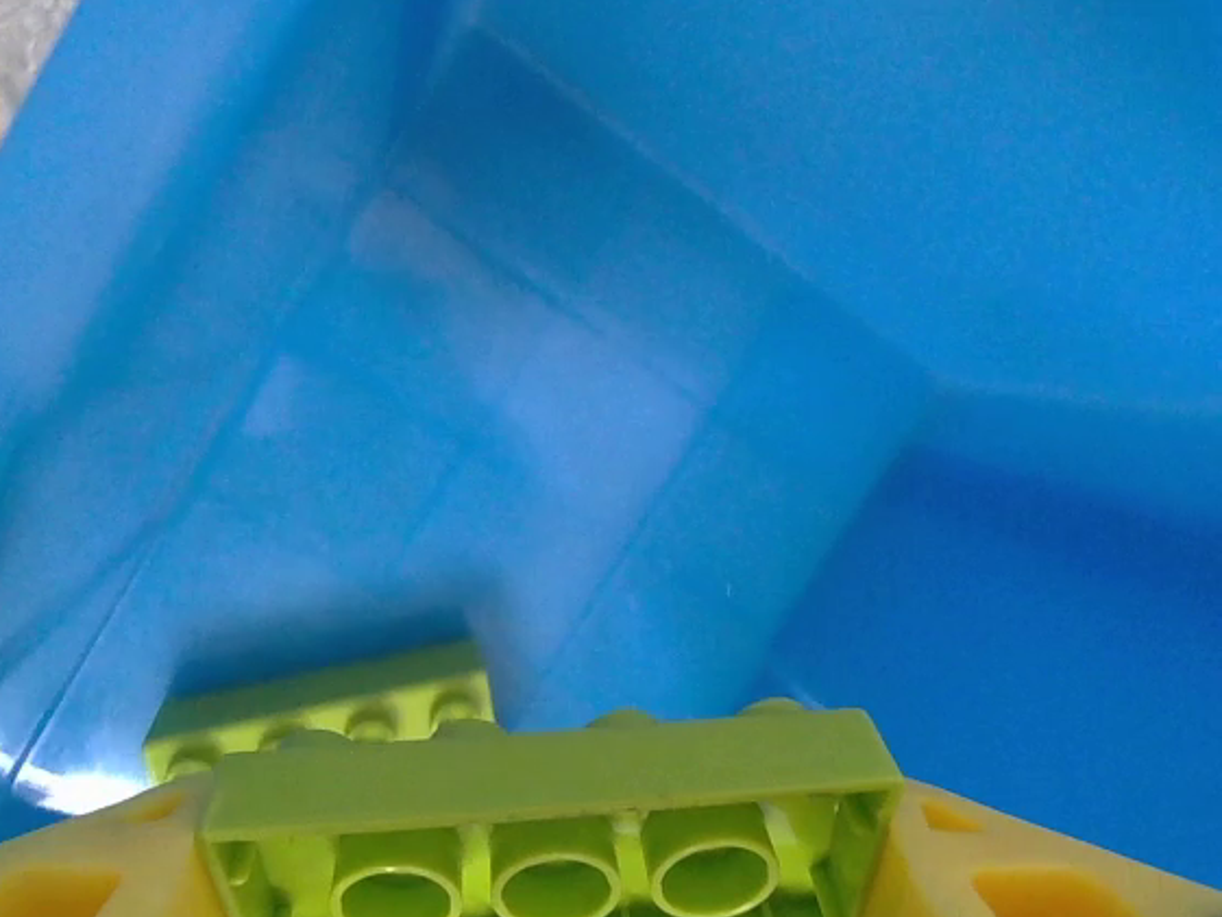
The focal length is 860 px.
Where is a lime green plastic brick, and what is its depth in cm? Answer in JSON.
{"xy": [478, 863], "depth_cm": 8.0}
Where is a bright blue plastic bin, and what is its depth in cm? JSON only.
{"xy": [715, 347], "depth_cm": 17.8}
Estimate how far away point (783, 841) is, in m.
0.082
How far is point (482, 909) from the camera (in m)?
0.083
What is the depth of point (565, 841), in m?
0.077
